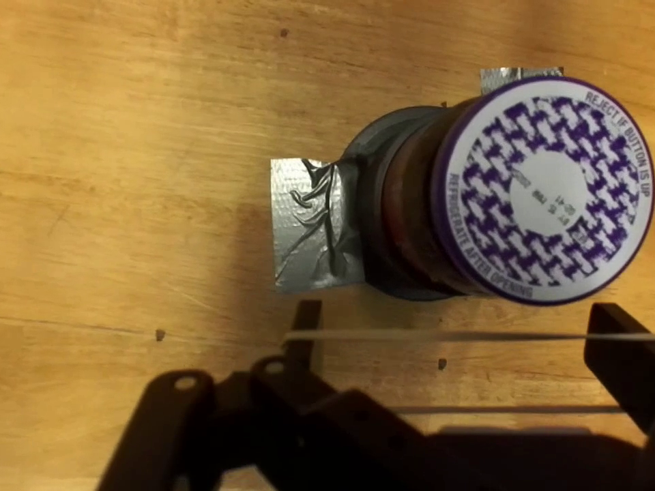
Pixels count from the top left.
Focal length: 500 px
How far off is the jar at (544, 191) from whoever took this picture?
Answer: It's roughly 13.9 centimeters from the lens.
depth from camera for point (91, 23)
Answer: Its depth is about 25.9 centimeters.
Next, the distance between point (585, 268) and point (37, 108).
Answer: About 25.9 centimeters.
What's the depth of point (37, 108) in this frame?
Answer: Around 26.0 centimeters.
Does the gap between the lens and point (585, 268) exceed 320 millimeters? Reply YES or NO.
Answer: NO
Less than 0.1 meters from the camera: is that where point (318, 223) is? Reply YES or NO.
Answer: NO
